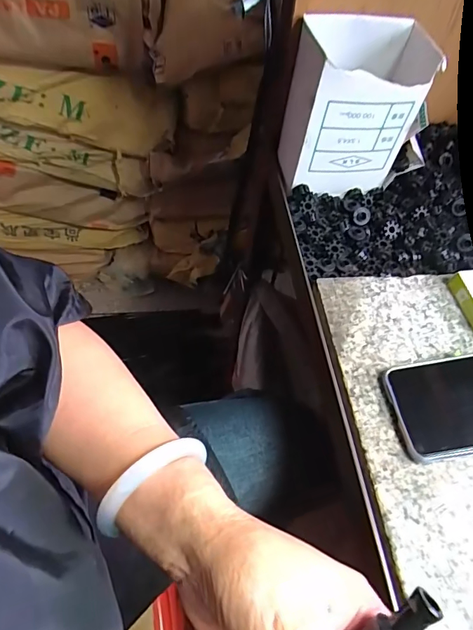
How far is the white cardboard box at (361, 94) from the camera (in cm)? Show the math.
Opposite edges: (363, 14), (363, 192)
Real span ≈ 19.1 cm
Span in the image = 192 - 14 = 178 px
Focal length ≈ 420 px
Distance = focal length × real span / span in the image = 420 × 19.1 / 178 = 45.1 cm
